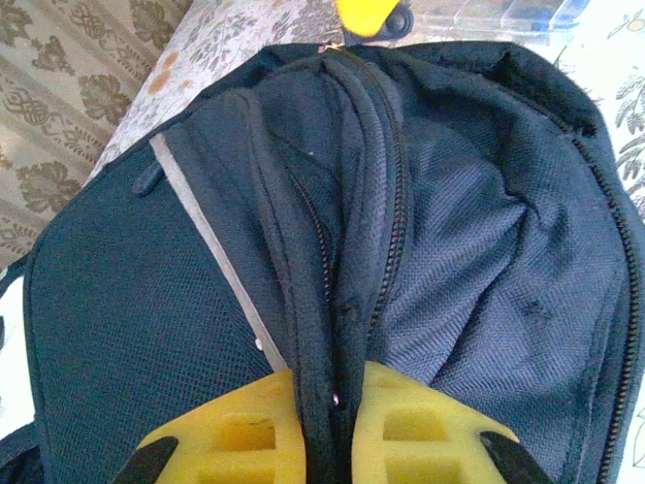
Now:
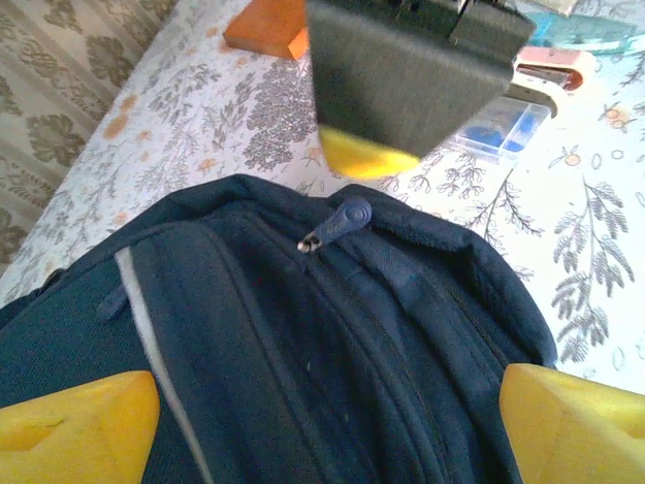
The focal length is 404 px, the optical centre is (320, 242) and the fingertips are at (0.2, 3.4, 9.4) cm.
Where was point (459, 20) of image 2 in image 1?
out of view
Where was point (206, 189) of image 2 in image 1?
[236, 76]
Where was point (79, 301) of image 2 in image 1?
[119, 180]
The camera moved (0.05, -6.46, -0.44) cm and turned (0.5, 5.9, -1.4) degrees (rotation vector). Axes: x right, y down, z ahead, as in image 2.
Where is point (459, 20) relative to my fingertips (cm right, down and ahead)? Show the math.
In image 1: out of view, so can't triangulate
Depth ≈ 10.3 cm
Right of the camera = (x - centre x) * depth / focal length = (459 - 320) * 10.3 / 404 = 3.5 cm
Down from the camera = (y - centre y) * depth / focal length = (20 - 242) * 10.3 / 404 = -5.7 cm
From the fingertips = (right, down, depth) - fingertips = (3.5, -5.7, 10.3) - (0.2, 3.4, 9.4) = (3.3, -9.1, 0.9) cm
Between the fingers? no
